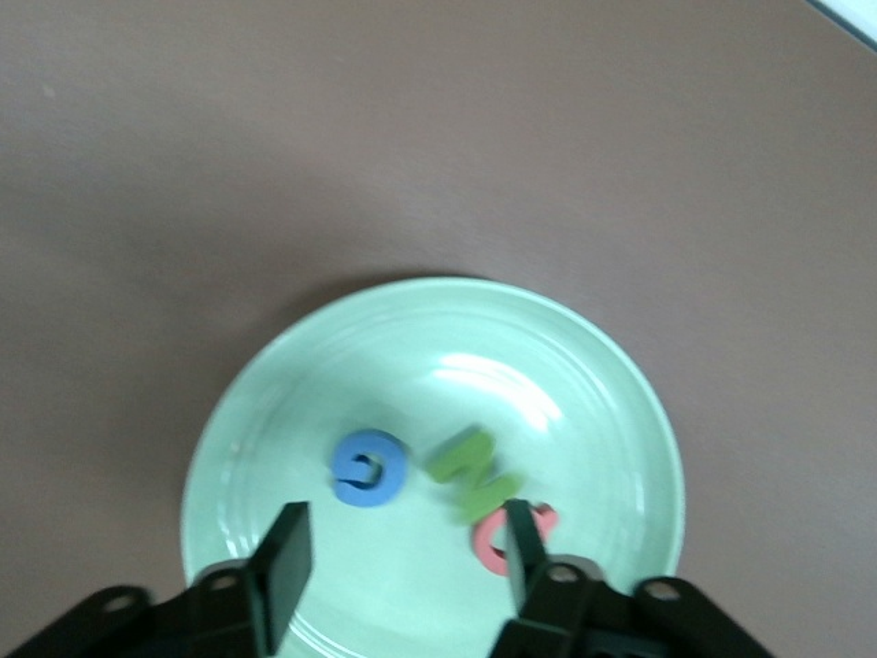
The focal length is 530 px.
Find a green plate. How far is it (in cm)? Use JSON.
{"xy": [418, 359], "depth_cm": 21.7}
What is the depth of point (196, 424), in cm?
21.5
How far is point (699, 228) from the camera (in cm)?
23.3
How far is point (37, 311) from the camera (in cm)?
20.3
